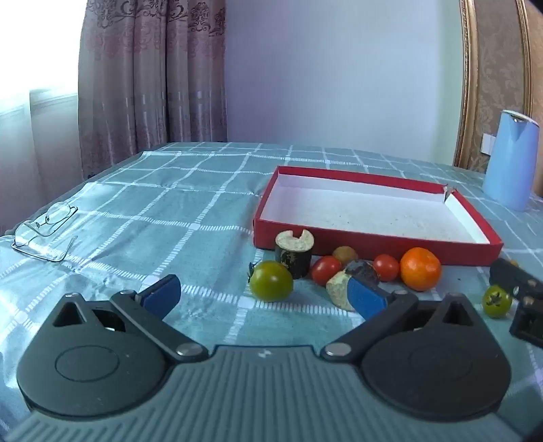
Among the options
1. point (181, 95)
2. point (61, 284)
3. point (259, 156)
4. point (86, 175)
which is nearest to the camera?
point (61, 284)

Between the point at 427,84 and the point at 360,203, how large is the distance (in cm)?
97.5

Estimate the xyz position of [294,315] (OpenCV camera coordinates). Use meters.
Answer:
(0.023, 0.078, 0.186)

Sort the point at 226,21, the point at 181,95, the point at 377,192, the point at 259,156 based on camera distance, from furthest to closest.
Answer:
1. the point at 226,21
2. the point at 181,95
3. the point at 259,156
4. the point at 377,192

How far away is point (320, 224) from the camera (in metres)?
0.309

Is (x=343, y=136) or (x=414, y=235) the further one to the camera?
(x=343, y=136)

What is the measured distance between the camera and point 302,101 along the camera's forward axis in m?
1.159

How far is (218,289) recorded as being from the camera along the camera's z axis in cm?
20.8

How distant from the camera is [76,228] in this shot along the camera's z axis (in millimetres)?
282

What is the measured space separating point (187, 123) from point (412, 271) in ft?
3.569

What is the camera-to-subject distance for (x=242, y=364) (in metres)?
0.055

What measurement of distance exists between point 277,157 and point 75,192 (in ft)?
1.491

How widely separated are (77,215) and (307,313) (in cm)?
35.6

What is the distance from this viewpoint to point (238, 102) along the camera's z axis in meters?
1.292

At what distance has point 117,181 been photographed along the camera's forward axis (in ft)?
1.457

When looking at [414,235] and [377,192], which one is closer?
[414,235]

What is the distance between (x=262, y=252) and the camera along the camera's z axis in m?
0.263

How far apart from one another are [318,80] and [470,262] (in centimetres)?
111.3

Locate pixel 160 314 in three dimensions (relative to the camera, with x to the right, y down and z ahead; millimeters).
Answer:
(-49, 47, 106)

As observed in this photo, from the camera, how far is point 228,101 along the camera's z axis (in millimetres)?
1313

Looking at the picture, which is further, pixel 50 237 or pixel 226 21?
pixel 226 21

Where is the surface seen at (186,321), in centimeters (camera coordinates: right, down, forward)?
(-5.8, 7.9, 17.2)

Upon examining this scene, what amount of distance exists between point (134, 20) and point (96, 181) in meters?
0.698
